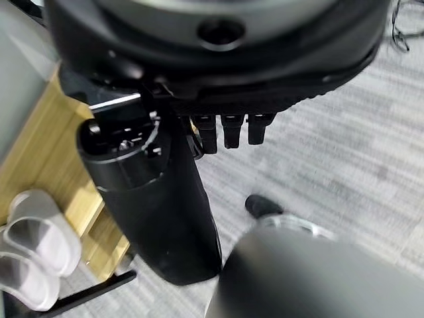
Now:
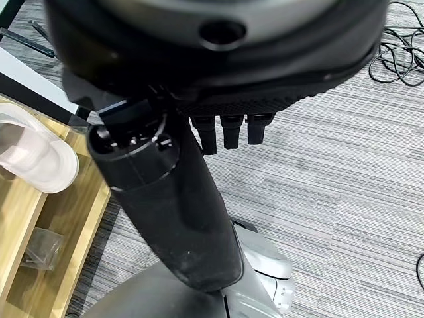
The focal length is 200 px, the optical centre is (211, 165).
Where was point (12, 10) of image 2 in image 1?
out of view
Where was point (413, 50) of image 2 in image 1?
out of view
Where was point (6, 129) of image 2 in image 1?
hidden
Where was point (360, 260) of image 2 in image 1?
[422, 292]
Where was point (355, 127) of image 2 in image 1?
out of view
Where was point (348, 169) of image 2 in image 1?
out of view
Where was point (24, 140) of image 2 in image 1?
hidden
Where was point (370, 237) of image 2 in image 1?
out of view
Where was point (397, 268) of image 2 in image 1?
out of view
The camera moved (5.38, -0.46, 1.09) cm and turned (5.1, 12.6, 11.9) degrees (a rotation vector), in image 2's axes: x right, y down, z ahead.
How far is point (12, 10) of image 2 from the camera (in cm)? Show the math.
Same point in image 1: out of view, so can't triangulate
Depth ≈ 84.3 cm
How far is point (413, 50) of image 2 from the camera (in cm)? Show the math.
Same point in image 1: out of view, so can't triangulate
Depth ≈ 60.3 cm
